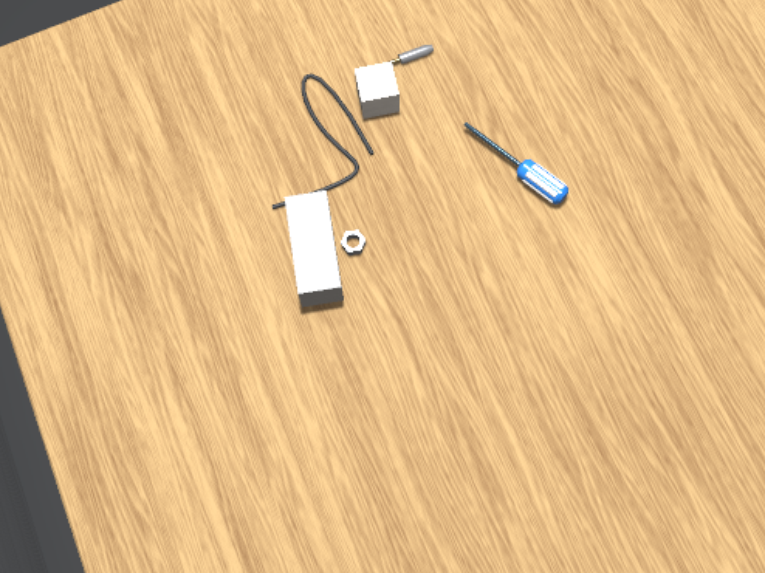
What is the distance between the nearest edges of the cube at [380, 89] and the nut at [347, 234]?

roughly 0.114m

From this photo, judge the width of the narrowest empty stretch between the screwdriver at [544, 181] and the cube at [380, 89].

roughly 0.062m

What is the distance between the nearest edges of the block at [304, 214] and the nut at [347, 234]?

roughly 0.005m

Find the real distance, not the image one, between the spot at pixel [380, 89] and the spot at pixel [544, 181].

roughly 0.169m

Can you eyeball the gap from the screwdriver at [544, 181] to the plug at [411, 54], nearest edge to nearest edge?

roughly 0.082m

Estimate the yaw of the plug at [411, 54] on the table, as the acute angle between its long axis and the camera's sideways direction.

roughly 21°

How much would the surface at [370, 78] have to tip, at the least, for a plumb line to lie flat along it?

roughly 90°

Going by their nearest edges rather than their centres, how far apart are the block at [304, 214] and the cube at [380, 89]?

roughly 0.093m

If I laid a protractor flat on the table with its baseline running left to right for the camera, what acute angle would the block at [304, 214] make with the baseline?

roughly 81°

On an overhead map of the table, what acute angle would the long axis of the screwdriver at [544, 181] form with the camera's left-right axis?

roughly 41°

